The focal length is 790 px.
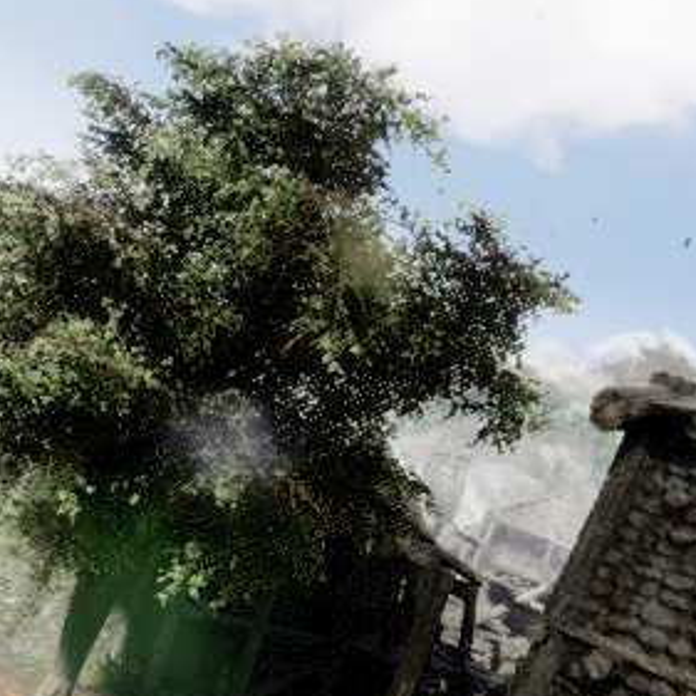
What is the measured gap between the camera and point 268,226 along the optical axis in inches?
436

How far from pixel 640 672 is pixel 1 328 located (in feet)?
26.0

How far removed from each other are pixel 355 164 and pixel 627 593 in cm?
724

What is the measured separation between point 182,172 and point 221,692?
42.8ft

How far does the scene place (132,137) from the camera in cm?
1387

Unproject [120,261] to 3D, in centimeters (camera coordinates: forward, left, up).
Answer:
(1063, 313, 119)

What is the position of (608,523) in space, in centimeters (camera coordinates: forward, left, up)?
(993, -316, -215)

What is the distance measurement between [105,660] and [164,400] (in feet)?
42.4

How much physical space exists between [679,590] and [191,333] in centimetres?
767

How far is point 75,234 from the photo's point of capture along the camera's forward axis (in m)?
10.7

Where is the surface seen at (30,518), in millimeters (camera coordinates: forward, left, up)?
(11198, 4574, -2443)

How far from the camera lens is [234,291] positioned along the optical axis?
12.9m

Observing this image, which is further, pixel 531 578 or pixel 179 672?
pixel 531 578

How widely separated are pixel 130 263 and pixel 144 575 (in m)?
12.0

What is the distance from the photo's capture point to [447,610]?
40703 millimetres

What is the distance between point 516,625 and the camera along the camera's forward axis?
146ft

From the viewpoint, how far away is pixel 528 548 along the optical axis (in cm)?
6200

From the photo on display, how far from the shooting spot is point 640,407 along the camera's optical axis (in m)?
9.77

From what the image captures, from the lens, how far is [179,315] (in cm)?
1235
